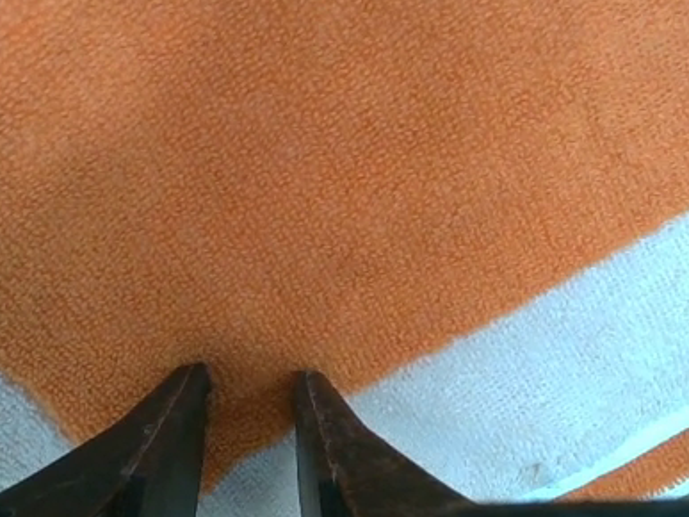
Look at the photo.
| camera depth of point [164, 384] (mm) | 129 |
| camera depth of point [123, 485] (mm) | 81 |
| camera depth of point [226, 389] (mm) | 148 |
